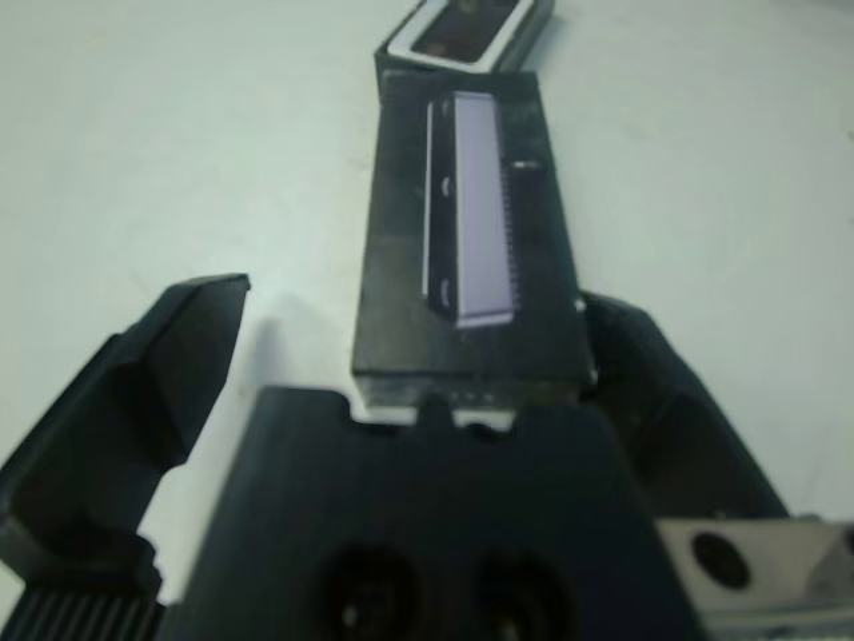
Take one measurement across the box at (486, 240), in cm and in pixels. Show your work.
Actual size: about 5.1 cm
Endpoints: (367, 239), (567, 241)
Size in the image = sqrt((567 - 367)^2 + (241 - 239)^2) = 200 px
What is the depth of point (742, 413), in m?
0.10
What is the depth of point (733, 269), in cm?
12.2
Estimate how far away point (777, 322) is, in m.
0.11
